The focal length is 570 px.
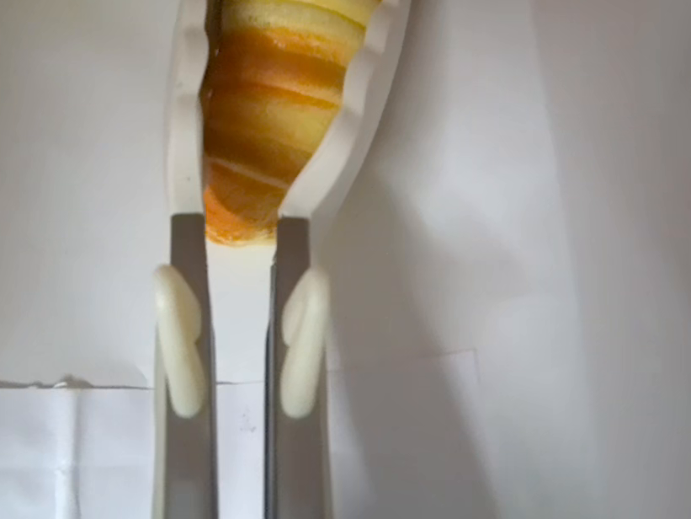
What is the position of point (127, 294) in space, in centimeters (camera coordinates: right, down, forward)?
(-6.6, 1.0, 16.3)

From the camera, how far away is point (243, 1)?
0.503 feet

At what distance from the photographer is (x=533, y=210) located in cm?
17.3

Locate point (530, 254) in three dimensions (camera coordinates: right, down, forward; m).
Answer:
(0.049, 0.000, 0.170)

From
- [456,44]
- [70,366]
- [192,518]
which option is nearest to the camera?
[192,518]

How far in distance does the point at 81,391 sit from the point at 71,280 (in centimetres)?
3.2

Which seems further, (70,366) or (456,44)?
(456,44)

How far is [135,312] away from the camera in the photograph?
0.162 m

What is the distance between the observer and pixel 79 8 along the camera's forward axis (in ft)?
0.586

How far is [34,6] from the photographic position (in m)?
0.178

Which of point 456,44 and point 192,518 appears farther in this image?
point 456,44

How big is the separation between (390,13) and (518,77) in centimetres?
4.7

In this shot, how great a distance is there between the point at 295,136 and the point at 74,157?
74 mm

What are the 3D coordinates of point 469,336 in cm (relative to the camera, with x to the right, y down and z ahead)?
(3.3, 2.1, 16.5)

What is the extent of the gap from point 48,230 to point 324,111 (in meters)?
0.091

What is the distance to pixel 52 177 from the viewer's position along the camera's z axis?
0.551 ft

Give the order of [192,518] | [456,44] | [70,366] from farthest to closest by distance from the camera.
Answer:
[456,44] → [70,366] → [192,518]

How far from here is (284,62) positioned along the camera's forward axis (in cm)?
15.2

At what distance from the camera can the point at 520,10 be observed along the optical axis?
7.36 inches

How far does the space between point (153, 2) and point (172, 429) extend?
146 mm

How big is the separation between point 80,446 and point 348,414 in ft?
0.261

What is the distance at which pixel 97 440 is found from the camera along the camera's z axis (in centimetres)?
15.5
